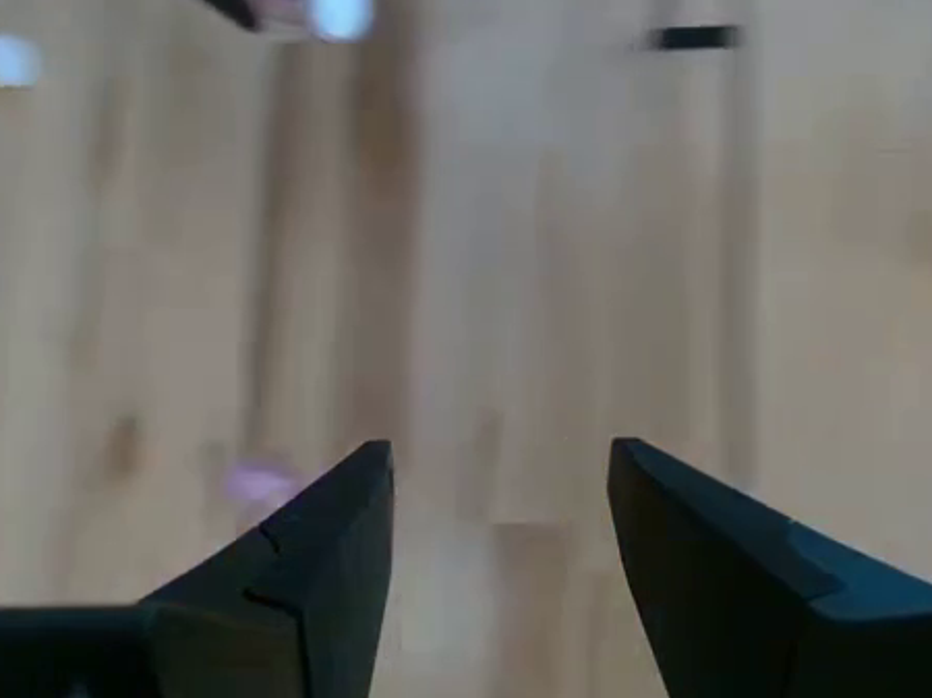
By how much, and which way, is the white cap at [9, 63] off to the side of the gripper?
=> Left: 25.5 cm.
Measure how far the white cap at [9, 63] sits above or below the gripper's centerline in the wrist view.
=> Up: 7.5 cm.
From where this photo was taken, how far away is the white cap at [9, 63]?
=> Approximately 36.9 cm.
